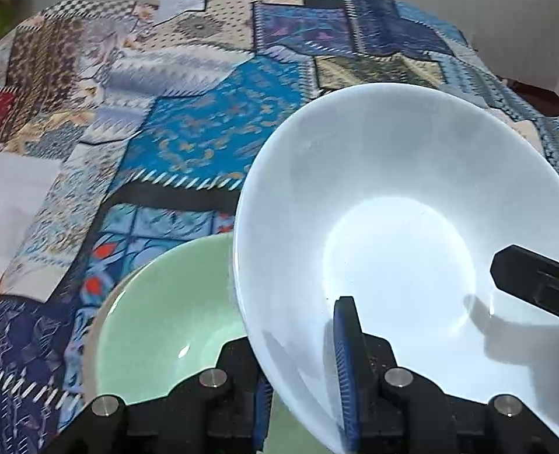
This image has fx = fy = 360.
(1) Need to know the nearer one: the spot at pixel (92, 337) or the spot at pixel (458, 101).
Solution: The spot at pixel (458, 101)
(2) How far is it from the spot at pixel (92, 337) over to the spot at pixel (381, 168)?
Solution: 6.6 in
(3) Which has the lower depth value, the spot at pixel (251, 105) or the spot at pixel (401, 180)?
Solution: The spot at pixel (401, 180)
